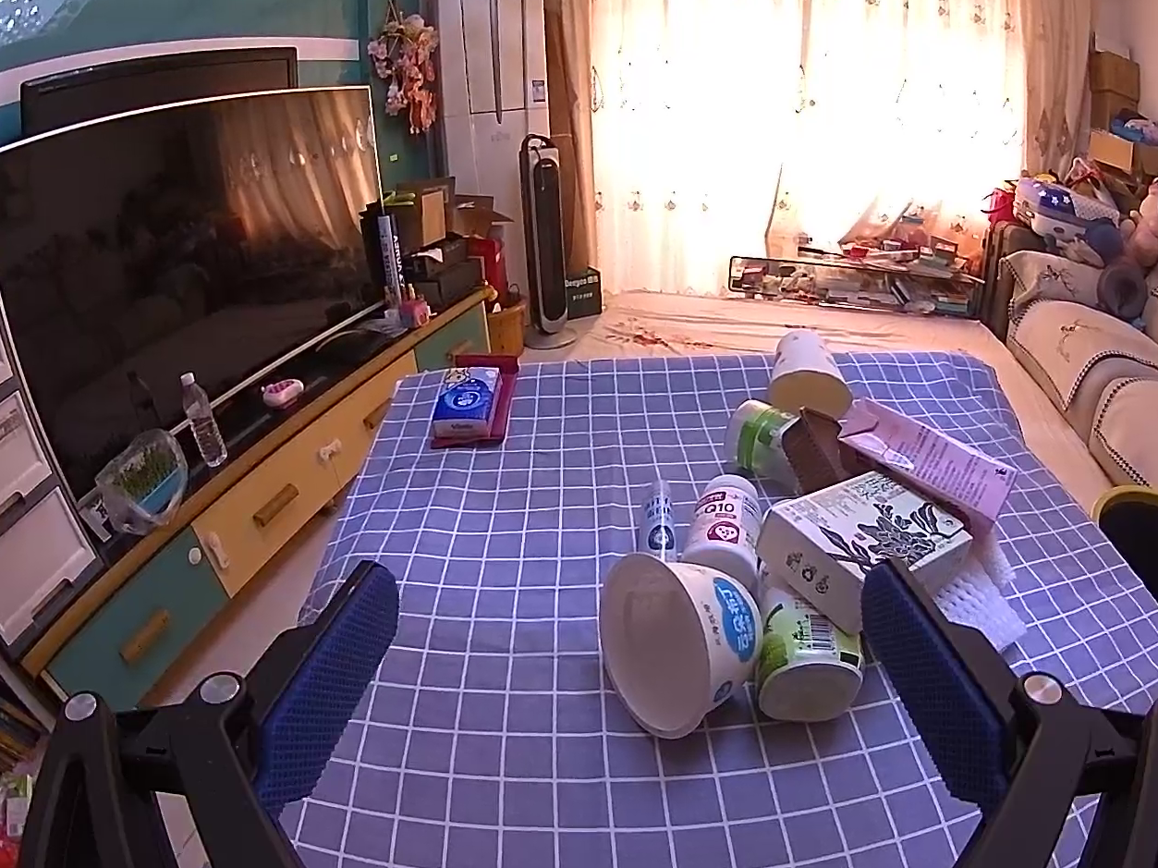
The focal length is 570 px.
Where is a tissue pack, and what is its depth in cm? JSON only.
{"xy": [468, 405], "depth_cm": 51.5}
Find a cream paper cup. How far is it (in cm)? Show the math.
Location: (800, 374)
Edge pixels: (772, 365), (843, 378)
Size in the image = sqrt((843 - 772)^2 + (378 - 365)^2) = 72 px
Real size ≈ 6.6 cm
Distance = focal length * real size / size in the image = 570 * 6.6 / 72 = 52.2 cm
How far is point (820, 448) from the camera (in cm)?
35.7
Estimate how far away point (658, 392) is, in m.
0.572
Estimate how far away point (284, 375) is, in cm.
152.1
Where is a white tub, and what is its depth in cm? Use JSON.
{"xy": [680, 641], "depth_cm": 24.9}
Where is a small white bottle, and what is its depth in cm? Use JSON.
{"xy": [725, 520], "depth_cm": 34.4}
